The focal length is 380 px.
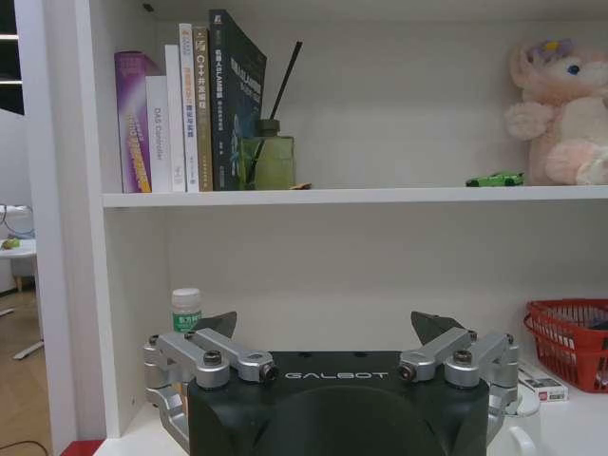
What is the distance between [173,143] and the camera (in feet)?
1.765

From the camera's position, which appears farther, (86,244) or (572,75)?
(86,244)

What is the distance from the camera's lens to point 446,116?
0.726 metres

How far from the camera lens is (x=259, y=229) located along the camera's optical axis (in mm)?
739

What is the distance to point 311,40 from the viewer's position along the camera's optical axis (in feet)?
2.317

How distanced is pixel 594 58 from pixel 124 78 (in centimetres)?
75.1

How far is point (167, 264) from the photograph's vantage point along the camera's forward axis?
0.734 meters

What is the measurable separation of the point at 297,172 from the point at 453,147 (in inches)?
12.20

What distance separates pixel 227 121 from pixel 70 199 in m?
0.408

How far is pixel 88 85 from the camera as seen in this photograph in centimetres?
46.2

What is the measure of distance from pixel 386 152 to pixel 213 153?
35.1 centimetres

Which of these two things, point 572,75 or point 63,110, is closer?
point 572,75

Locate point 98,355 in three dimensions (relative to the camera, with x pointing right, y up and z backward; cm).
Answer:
(-39.7, -23.5, -71.4)

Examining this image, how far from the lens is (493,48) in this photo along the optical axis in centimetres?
71.6

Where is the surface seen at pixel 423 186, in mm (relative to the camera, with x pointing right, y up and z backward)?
(233, 92, -739)

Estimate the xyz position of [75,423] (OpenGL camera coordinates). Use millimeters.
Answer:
(-476, -393, -769)

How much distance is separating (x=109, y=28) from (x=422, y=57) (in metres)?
0.537

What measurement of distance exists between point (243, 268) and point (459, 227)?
1.441 feet

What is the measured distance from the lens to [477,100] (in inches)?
28.53

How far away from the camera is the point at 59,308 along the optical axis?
2.445 feet
